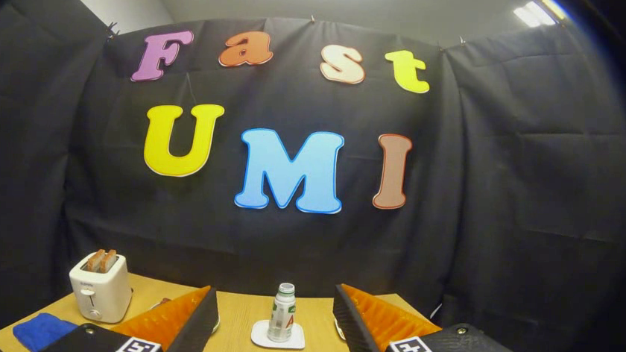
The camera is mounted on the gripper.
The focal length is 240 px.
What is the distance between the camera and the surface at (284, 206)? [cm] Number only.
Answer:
51.5
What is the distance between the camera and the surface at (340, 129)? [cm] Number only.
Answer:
54.5
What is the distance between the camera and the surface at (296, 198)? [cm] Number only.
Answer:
52.0
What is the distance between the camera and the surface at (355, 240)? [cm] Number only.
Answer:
53.5
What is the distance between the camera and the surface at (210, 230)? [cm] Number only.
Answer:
48.6
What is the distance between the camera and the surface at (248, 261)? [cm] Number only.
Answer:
49.4
